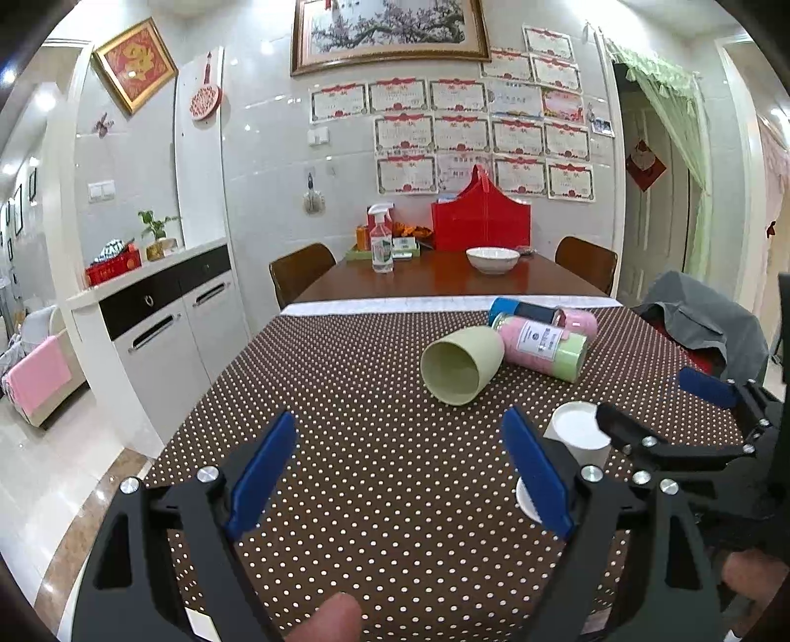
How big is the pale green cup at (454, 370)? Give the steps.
Actual size ≈ 11.0 cm
Opposite edges: (426, 385), (503, 346)
Size in the image = √((503 − 426)² + (385 − 346)²) = 86 px
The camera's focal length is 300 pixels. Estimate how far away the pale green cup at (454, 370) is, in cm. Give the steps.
Distance = focal length × actual size ÷ size in the image = 300 × 11.0 ÷ 86 = 38.4 cm
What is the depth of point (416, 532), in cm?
20.5
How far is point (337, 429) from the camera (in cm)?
32.6
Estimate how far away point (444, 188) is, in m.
1.281
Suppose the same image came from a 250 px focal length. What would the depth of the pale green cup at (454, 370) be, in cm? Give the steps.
Distance = focal length × actual size ÷ size in the image = 250 × 11.0 ÷ 86 = 32.0 cm
